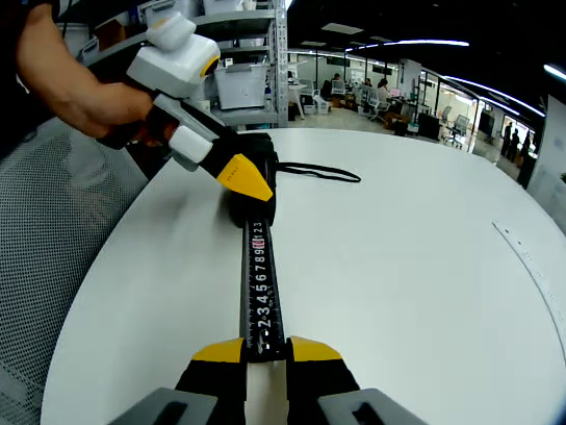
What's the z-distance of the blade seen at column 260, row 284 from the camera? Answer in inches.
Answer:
5.8
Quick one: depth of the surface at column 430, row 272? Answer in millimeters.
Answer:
173
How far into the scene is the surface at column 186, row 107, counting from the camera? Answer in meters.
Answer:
0.198
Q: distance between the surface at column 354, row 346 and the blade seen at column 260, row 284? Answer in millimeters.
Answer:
79
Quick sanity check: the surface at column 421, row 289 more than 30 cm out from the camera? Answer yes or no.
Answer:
No
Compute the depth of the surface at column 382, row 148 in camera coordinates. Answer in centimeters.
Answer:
47.2
